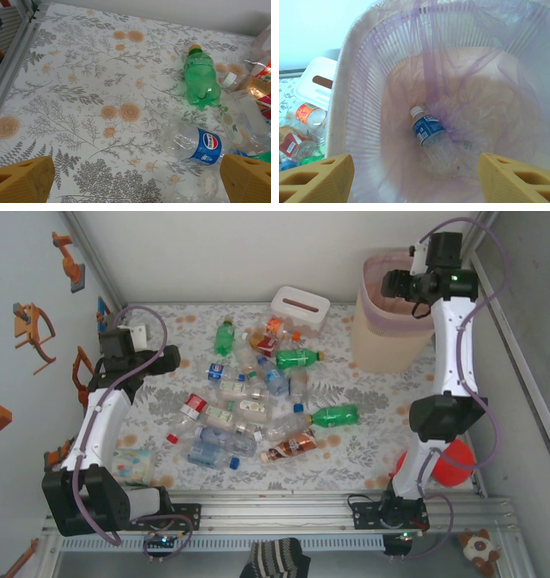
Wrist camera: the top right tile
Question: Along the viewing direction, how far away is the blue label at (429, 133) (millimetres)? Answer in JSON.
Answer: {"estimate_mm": 363}

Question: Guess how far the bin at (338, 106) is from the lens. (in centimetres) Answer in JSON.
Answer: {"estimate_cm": 16.1}

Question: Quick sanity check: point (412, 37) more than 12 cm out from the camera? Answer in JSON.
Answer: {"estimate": true}

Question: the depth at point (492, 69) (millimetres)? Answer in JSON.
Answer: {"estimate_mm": 290}

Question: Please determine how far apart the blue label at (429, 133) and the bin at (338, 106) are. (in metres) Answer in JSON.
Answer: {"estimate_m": 0.237}

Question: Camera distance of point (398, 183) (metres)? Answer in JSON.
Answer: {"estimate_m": 0.250}

